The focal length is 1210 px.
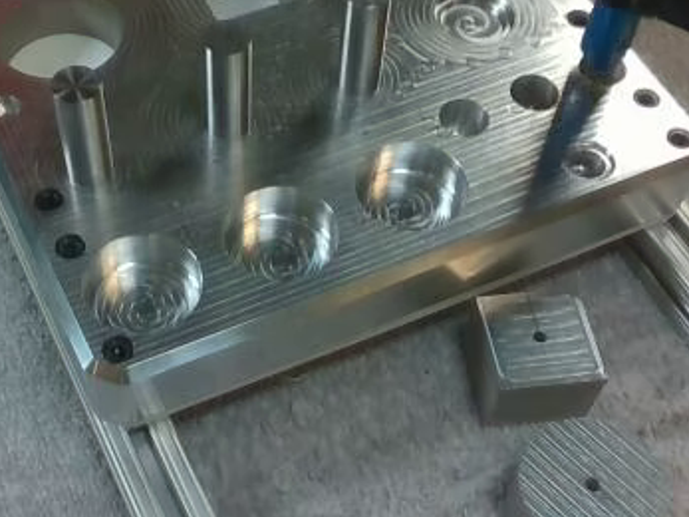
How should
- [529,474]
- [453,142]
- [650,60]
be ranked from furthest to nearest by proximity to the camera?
[650,60], [453,142], [529,474]

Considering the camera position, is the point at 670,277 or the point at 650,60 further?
the point at 650,60

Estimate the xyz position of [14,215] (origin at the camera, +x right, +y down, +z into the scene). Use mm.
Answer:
(-112, -15, 406)

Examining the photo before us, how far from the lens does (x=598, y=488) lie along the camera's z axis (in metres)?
0.392

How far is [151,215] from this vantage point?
405 millimetres

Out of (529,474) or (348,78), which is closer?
(529,474)

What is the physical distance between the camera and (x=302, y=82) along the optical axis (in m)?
0.446

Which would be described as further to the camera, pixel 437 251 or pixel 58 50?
pixel 58 50

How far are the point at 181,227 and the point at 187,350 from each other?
4.7cm

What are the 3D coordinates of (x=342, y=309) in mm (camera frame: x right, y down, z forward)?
(-1, 17, 396)

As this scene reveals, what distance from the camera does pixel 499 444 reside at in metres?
0.427

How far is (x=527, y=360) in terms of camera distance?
16.37 inches

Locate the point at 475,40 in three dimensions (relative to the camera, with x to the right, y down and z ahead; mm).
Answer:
(49, -82, 467)

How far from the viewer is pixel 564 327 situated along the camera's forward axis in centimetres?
42.3

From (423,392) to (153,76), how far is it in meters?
0.151

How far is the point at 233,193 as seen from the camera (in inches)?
16.24

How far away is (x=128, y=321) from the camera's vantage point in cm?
38.4

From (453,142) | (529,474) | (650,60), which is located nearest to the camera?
(529,474)

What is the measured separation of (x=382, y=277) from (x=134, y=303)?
8.2 cm

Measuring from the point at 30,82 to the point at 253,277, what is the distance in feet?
0.383

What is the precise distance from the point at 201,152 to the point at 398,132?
0.234ft

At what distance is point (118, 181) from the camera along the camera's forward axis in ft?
1.348

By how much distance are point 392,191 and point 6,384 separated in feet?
0.502
